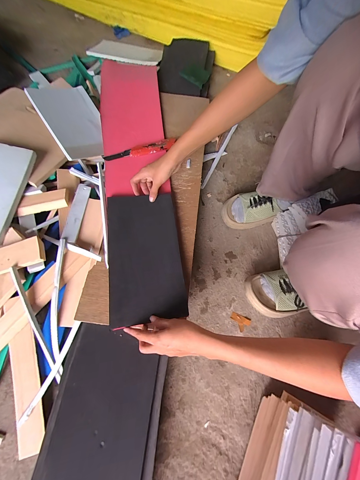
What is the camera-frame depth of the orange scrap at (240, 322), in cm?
45.7
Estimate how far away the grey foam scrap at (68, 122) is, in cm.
51.7
